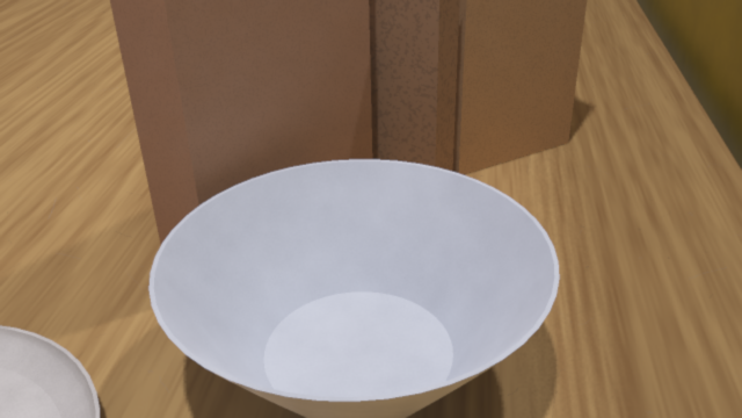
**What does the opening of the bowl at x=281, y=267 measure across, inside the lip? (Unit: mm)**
164 mm

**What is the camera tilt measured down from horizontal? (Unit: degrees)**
31°

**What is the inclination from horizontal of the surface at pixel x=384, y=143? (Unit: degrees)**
90°

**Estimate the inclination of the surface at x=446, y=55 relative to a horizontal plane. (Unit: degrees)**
90°

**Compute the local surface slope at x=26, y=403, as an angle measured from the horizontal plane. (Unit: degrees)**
0°

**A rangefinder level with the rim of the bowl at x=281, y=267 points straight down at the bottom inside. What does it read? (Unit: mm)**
54 mm

